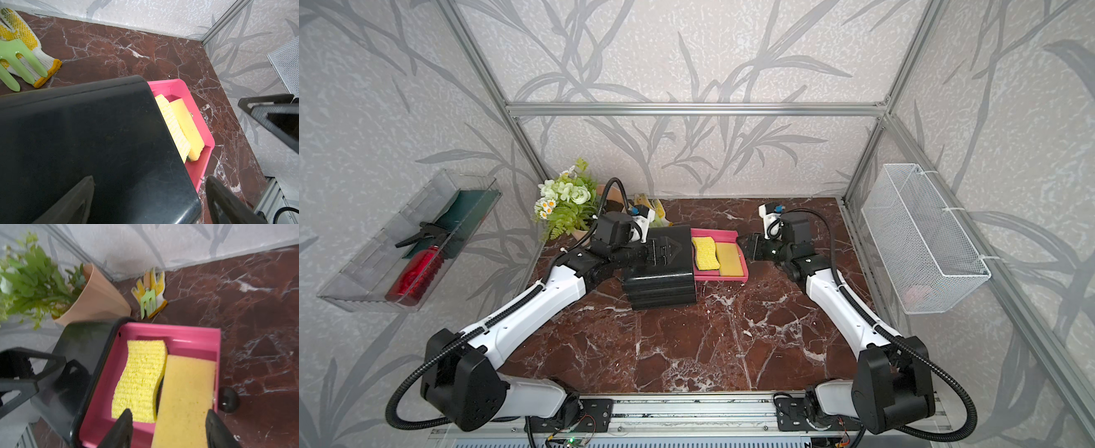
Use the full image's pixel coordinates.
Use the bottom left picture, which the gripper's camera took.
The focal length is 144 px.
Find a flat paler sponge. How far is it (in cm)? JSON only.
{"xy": [186, 398], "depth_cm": 19.1}
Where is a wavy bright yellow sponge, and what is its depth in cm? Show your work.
Position in the image: (142, 377)
Endpoints: (120, 376), (160, 383)
Apparent span = sqrt((160 - 120)^2 + (383 - 376)^2) = 41 px
Real span: about 6.3 cm
Distance from the camera = focal length * real span / apparent span = 144 * 6.3 / 41 = 22.1 cm
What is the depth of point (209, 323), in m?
0.352
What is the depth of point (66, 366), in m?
0.256
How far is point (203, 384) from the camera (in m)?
0.192
